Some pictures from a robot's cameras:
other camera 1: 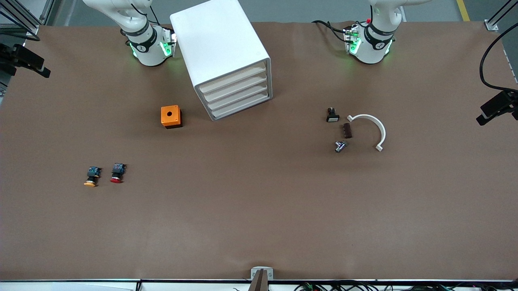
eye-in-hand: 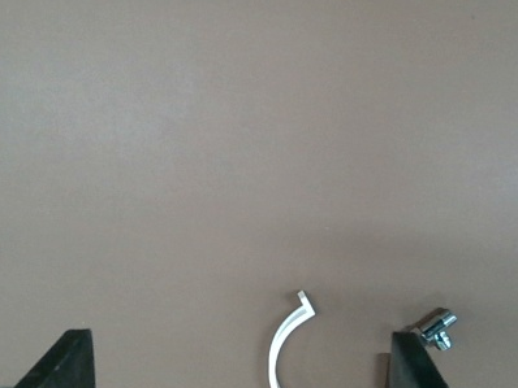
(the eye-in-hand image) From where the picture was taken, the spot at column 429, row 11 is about 60.8 cm away.
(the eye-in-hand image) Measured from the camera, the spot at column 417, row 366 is 13.0 cm away.
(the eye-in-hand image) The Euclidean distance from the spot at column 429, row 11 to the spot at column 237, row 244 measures 37.4 cm.
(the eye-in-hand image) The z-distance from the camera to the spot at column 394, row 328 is 62.9 cm.
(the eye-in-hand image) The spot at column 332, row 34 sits 60.9 cm from the camera.
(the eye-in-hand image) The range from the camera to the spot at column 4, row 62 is 61.0 cm.
